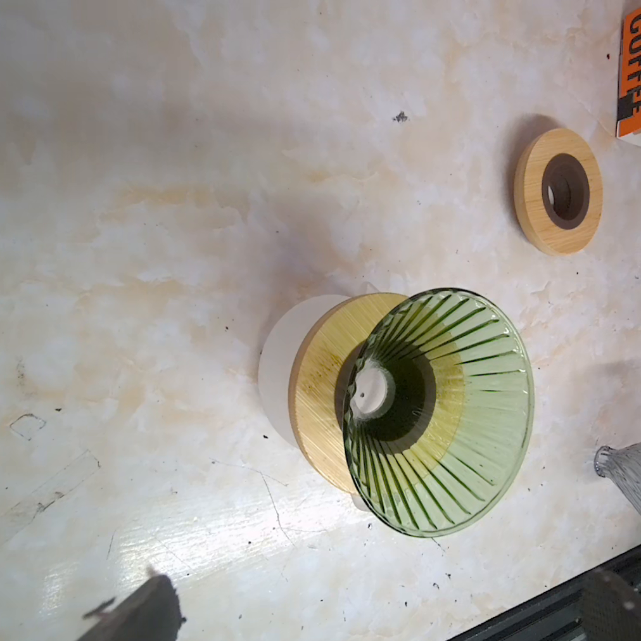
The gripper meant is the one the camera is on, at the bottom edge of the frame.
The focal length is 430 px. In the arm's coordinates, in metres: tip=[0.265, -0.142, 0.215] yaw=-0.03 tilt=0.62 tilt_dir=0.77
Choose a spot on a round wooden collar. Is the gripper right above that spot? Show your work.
Round wooden collar: at (558, 183)
Going straight down, the gripper lands at: (232, 434)
Gap right in the picture ≈ 0.277 m
Gap up in the picture ≈ 0.188 m
Picture right, in the arm's axes = (cos(yaw), sin(yaw)) = (cos(-0.03), sin(-0.03)) = (1.000, -0.030)
Picture up, in the arm's axes = (-sin(yaw), cos(yaw)) = (0.030, 1.000)
Move = gap right * picture right + gap up * picture up = 0.277 * (1.000, -0.030) + 0.188 * (0.030, 1.000) = (0.283, 0.180) m
New position = tip + move = (0.265, -0.142) + (0.283, 0.180) = (0.548, 0.038) m
Length of the move = sqrt(0.283^2 + 0.180^2) = 0.335 m
Lined up (within 0.02 m)? 0.335 >= 0.02, so no
